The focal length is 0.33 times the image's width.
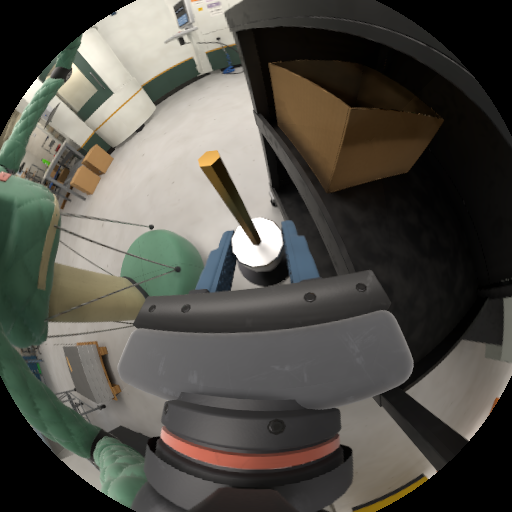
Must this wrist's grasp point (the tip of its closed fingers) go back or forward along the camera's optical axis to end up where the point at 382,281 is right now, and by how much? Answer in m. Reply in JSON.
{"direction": "forward", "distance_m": 0.106}

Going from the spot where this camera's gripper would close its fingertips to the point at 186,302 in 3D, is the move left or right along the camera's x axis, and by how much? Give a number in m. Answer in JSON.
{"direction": "left", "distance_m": 0.033}

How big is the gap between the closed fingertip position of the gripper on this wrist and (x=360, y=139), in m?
0.215

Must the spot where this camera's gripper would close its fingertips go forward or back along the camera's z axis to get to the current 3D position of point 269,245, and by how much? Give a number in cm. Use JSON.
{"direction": "back", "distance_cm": 2.6}

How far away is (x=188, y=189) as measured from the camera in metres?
1.061

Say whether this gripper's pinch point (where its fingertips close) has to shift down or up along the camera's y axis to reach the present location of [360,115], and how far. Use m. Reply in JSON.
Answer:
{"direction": "up", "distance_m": 0.157}

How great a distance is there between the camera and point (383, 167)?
25.5 centimetres

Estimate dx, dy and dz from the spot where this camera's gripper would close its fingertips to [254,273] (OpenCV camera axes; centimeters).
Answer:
(-0.5, 3.7, 2.7)

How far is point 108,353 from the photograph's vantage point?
0.914 m

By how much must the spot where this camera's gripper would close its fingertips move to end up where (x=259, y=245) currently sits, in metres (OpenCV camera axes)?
(0.000, 0.011, -0.024)

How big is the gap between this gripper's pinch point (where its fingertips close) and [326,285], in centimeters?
9.9

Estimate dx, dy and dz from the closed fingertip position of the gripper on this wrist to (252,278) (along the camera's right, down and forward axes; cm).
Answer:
(-0.7, 4.2, 2.6)

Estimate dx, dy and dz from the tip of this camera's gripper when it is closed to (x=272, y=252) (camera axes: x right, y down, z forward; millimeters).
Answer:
(9, 16, -27)

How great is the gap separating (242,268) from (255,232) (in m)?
0.082

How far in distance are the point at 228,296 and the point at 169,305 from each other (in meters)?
0.029

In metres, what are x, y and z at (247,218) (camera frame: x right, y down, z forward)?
(-0.004, -0.019, 0.086)

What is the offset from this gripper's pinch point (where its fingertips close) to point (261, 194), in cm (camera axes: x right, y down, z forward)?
(2.9, -33.8, 79.1)

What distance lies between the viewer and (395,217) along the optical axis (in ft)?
0.906

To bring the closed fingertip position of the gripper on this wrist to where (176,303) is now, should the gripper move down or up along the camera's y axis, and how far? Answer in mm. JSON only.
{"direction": "down", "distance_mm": 40}

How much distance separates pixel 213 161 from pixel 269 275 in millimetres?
141
